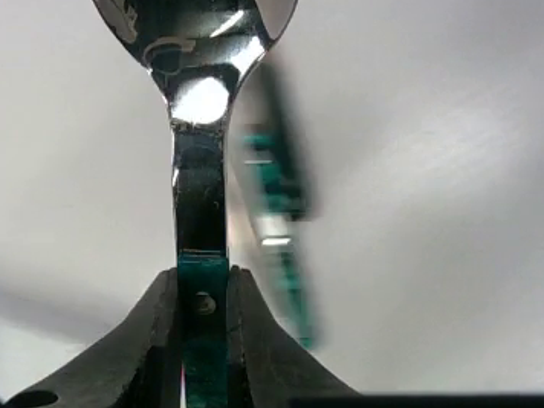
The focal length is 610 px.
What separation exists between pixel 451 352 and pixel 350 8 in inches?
6.95

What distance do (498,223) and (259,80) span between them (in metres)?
0.14

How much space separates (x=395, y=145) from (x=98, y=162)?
6.60 inches

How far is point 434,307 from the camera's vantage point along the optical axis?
0.979 ft

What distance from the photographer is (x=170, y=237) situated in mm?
335

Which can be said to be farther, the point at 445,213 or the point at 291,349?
the point at 445,213

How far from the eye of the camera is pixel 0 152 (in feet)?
1.20

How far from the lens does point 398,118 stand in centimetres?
30.2

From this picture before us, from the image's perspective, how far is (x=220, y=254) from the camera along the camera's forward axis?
124 millimetres

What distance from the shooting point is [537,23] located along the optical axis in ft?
0.93

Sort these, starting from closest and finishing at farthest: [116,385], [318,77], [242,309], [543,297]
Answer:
[116,385], [242,309], [543,297], [318,77]

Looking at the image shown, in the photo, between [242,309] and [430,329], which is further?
[430,329]

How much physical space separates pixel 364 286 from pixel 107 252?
14.8cm

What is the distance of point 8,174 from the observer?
0.36 m

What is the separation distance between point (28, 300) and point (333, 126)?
21.2cm

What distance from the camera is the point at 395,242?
0.995ft

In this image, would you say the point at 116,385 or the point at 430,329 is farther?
the point at 430,329

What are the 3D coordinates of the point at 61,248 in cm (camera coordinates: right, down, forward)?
(-12.6, 2.7, 35.5)

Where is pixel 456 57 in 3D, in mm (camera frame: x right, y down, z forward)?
(87, -70, 294)

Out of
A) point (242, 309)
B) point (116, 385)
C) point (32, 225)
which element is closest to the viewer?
point (116, 385)

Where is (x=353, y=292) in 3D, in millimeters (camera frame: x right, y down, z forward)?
(41, 45, 309)

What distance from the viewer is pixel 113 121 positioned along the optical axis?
344mm

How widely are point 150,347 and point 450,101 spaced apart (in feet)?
0.78
